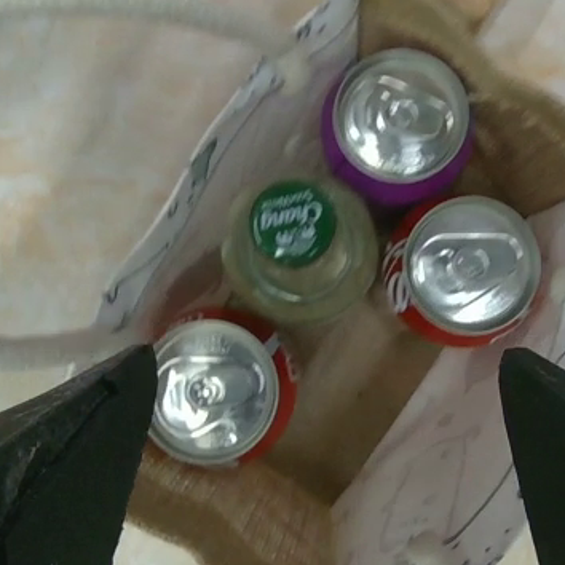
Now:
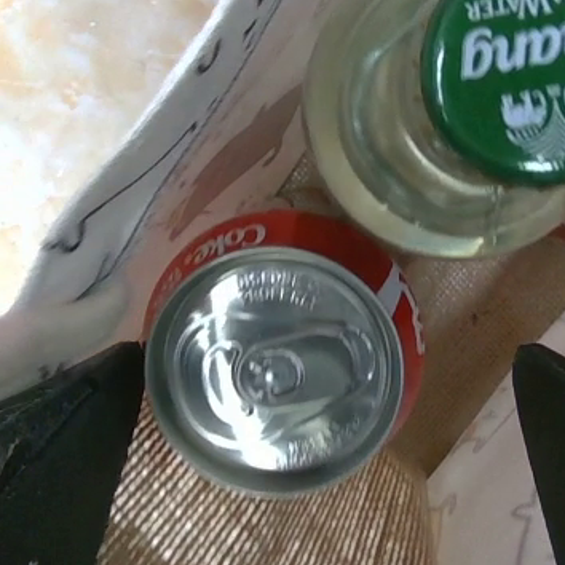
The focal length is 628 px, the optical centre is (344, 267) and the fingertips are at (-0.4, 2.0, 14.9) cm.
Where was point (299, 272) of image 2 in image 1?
[221, 333]
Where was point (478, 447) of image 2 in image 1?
[363, 480]
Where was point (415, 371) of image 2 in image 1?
[288, 389]
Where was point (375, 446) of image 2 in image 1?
[264, 431]
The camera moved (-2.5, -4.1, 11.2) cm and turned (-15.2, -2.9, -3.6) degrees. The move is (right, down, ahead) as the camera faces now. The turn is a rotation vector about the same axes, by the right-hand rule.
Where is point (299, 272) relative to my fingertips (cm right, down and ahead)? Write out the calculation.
Match in image 1: (221, 333)
Lens distortion: small
Corrected for the turn = (221, 333) rotated by (15.2, 2.9, 3.6) degrees = (254, 159)
Disparity in y = 159 - 272 = -113 px
Pixels from centre = 159 - 267 = -108 px
Depth = (focal length * move down - pixels from centre * move ahead) / disparity = (628 * (-4.1) - (-108) * 11.2) / (-113) = (-2574.8 - (-1209.6)) / (-113) = -1365.2 / (-113) = 12.1 cm
Right of the camera = (x - centre x) * depth / focal length = (299 - 344) * 12.1 / 628 = -0.9 cm
Down from the camera = (y - centre y) * depth / focal length = (272 - 267) * 12.1 / 628 = 0.1 cm
From the fingertips = (right, down, depth) - fingertips = (-0.9, 0.1, 12.1) - (-0.4, 2.0, 14.9) = (-0.5, -1.9, -2.8) cm
Between the fingers? no
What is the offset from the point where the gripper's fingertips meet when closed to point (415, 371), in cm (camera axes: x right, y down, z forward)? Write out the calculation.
Match in image 1: (288, 389)
Lens distortion: small
Corrected for the turn = (288, 389) rotated by (15.2, 2.9, 3.6) degrees = (318, 218)
Disparity in y = 218 - 371 = -153 px
Pixels from centre = 218 - 267 = -49 px
Depth = (focal length * move down - pixels from centre * move ahead) / disparity = (628 * (-4.1) - (-49) * 11.2) / (-153) = (-2574.8 - (-548.8)) / (-153) = -2026 / (-153) = 13.2 cm
Right of the camera = (x - centre x) * depth / focal length = (415 - 344) * 13.2 / 628 = 1.5 cm
Down from the camera = (y - centre y) * depth / focal length = (371 - 267) * 13.2 / 628 = 2.2 cm
From the fingertips = (right, down, depth) - fingertips = (1.5, 2.2, 13.2) - (-0.4, 2.0, 14.9) = (1.9, 0.2, -1.7) cm
Between the fingers? maybe
